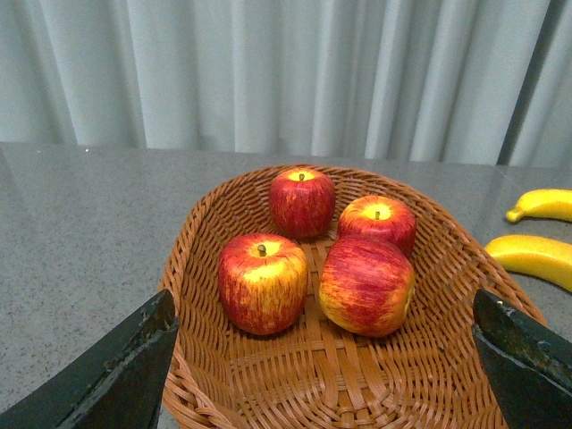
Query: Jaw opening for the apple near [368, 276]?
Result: 6.4cm.
